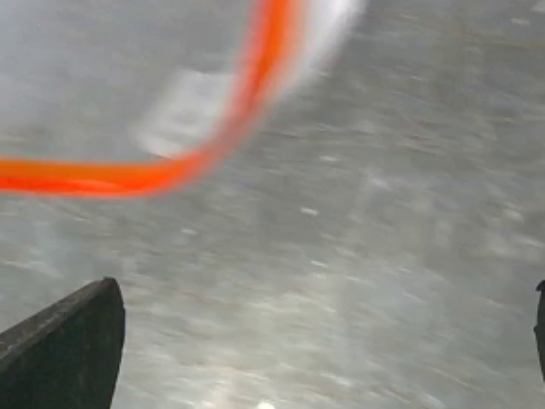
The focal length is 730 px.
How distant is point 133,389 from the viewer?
0.376m

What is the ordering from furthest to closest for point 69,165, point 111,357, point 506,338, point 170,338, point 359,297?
point 69,165 > point 170,338 > point 359,297 > point 506,338 > point 111,357

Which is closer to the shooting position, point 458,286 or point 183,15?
point 458,286

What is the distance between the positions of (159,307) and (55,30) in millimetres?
165

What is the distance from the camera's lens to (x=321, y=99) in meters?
0.360

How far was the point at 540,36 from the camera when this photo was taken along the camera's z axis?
0.329 metres

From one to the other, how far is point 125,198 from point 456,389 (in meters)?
0.193

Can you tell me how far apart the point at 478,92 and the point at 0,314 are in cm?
27.6

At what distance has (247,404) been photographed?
0.356 meters

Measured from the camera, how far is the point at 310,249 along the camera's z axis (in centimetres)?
35.4

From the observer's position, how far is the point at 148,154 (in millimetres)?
387

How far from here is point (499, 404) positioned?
318mm

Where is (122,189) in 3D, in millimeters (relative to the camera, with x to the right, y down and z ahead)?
(-78, -8, 390)

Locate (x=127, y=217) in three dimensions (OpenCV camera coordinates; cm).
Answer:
(-7.4, 0.7, 38.7)

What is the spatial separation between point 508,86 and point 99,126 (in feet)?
0.698

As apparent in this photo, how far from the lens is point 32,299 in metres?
0.400

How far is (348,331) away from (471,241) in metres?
0.072

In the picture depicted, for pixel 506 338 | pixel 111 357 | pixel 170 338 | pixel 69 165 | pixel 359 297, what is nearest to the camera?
pixel 111 357

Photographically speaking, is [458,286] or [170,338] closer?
[458,286]

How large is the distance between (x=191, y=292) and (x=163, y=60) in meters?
0.123

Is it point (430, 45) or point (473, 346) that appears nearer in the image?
point (473, 346)

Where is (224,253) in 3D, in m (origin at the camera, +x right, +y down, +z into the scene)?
(-0.023, 0.024, 0.368)

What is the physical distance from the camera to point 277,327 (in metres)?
0.355
